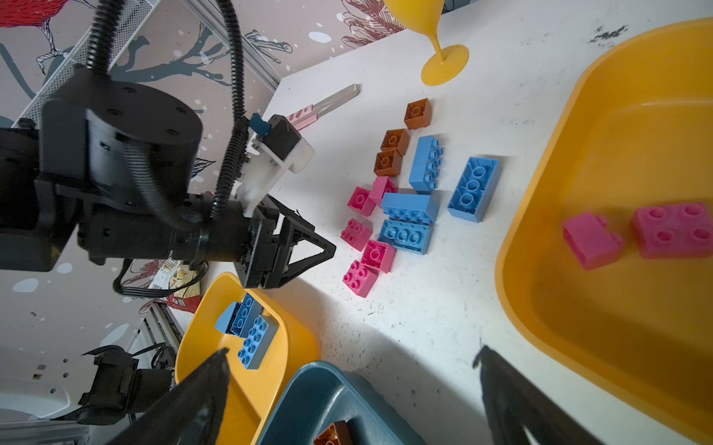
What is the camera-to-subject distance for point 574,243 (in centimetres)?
20.1

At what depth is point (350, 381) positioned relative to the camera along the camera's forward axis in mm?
226

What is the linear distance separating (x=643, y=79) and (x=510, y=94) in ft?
0.392

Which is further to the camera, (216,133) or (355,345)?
(216,133)

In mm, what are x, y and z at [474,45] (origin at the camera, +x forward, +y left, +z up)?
(380, -180, 253)

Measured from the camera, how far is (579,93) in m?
0.203

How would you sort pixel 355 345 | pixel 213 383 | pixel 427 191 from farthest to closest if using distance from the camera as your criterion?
1. pixel 427 191
2. pixel 355 345
3. pixel 213 383

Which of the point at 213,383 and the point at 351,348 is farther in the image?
the point at 351,348

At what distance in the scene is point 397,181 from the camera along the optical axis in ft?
1.196

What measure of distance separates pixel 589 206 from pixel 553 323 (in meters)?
0.102

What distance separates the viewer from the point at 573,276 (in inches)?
8.33

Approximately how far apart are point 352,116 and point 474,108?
0.759 feet

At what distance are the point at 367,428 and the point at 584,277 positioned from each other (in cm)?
23.9

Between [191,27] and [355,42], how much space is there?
462mm

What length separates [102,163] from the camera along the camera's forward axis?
0.145 metres

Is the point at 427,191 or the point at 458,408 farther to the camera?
the point at 427,191

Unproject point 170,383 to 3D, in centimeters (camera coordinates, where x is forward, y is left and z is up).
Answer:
(46.6, 34.3, -27.7)

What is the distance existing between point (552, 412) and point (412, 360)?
8.46 inches

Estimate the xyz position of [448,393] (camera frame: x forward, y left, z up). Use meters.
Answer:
(0.233, -0.084, -0.147)

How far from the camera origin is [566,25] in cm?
30.5

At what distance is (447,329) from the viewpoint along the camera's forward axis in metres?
0.254

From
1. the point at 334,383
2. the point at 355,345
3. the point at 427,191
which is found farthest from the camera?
the point at 427,191

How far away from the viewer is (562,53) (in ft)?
0.965
